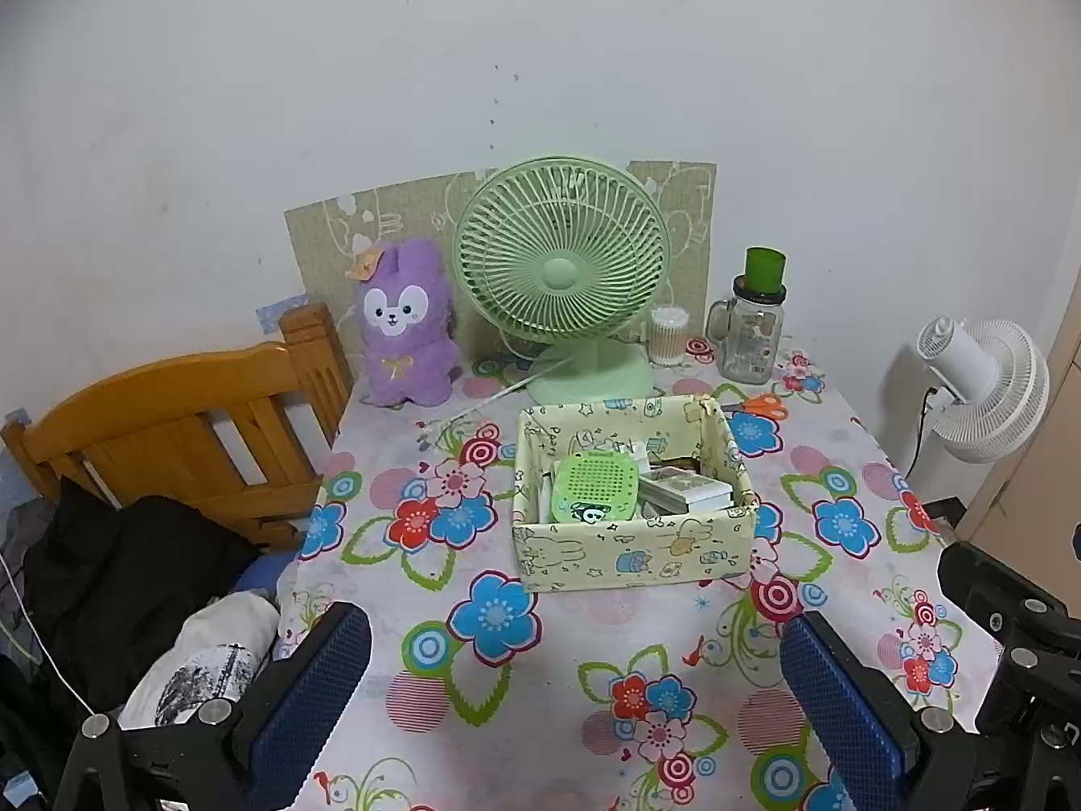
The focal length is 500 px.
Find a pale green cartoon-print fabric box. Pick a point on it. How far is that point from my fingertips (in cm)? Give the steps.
Where the fingertips would meet: at (571, 594), depth: about 13.1 cm
Pale green cartoon-print fabric box: at (680, 548), depth: about 39.6 cm
Forward = object depth - fingertip depth = 39.6 - 13.1 = 26.5 cm
Right of the fingertips: about 9.0 cm
Down from the fingertips: about 3.3 cm
Distance = sqrt(forward^2 + right^2 + down^2) = sqrt(26.5^2 + 9.0^2 + 3.3^2) = 28.2 cm
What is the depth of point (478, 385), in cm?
68.7
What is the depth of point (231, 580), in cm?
74.3
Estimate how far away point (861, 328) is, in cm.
78.8
